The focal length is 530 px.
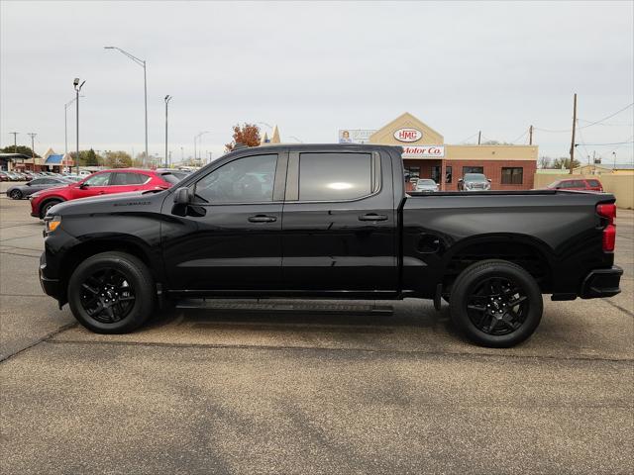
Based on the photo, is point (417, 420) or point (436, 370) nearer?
point (417, 420)

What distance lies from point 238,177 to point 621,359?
3859mm

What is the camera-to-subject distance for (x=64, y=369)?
4348mm

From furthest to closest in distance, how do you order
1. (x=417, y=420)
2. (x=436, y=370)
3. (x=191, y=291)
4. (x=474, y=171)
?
1. (x=474, y=171)
2. (x=191, y=291)
3. (x=436, y=370)
4. (x=417, y=420)

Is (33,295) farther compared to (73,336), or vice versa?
(33,295)

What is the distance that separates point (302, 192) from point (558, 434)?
9.63ft

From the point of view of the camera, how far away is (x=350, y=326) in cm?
568

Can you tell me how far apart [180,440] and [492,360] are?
9.06 ft

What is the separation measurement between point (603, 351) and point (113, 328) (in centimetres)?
464

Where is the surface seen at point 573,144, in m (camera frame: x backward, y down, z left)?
(-46.53, -8.09, -22.36)

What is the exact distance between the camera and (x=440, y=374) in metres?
4.30

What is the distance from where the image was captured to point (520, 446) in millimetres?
3158

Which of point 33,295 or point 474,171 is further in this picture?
point 474,171

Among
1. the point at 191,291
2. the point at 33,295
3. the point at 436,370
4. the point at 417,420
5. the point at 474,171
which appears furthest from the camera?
the point at 474,171

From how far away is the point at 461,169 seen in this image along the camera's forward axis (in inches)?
1970

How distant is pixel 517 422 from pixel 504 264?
170cm

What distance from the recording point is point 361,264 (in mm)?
4949

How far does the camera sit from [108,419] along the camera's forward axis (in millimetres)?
3492

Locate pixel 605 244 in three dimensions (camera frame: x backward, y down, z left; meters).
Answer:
(-4.79, 0.07, -2.59)

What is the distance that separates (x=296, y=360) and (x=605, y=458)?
94.6 inches

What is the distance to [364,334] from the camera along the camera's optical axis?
17.6ft

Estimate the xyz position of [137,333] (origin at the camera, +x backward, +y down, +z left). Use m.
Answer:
(-5.34, 0.97, 1.80)

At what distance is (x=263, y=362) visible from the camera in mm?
4539
